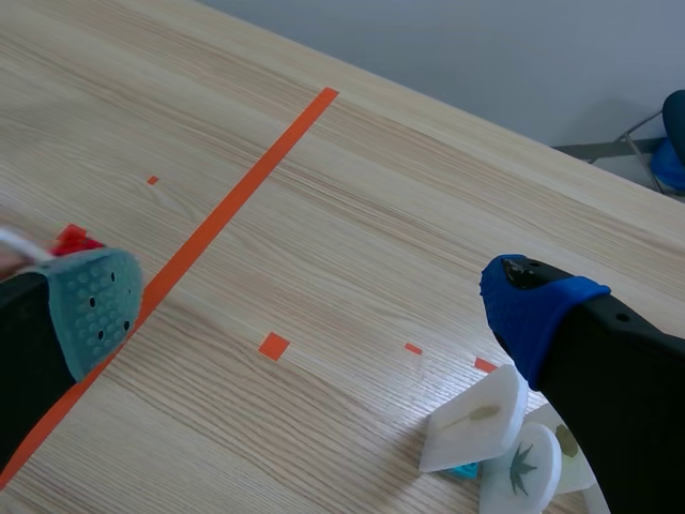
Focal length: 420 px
Is it more than 0.35 m from the camera to the point at (183, 161)?
[A] No
[B] Yes
Answer:
B
Which object has the greater depth, the point at (599, 240) or the red brick at (72, 239)?
[A] the point at (599, 240)
[B] the red brick at (72, 239)
Answer:
A
Can you estimate how far the red brick at (72, 239) is from the point at (270, 495)?
[A] 0.185 m
[B] 0.283 m
Answer:
B
Of the two, the point at (118, 181) and the point at (270, 495), which is closest to the camera?
[A] the point at (118, 181)
[B] the point at (270, 495)
Answer:
B
Depth-wise, how much farther is the point at (293, 32) than the point at (64, 298)?
[A] 1.792 m
[B] 0.649 m
[C] 1.277 m
[D] 0.911 m
Answer:
D
Tell me the distance from the viewpoint to the point at (475, 380).
[A] 0.360 m
[B] 0.614 m
Answer:
A
Estimate the true distance between the point at (293, 32) and the point at (599, 240).
[A] 1.218 m
[B] 0.588 m
[C] 0.847 m
[D] 0.409 m
Answer:
C
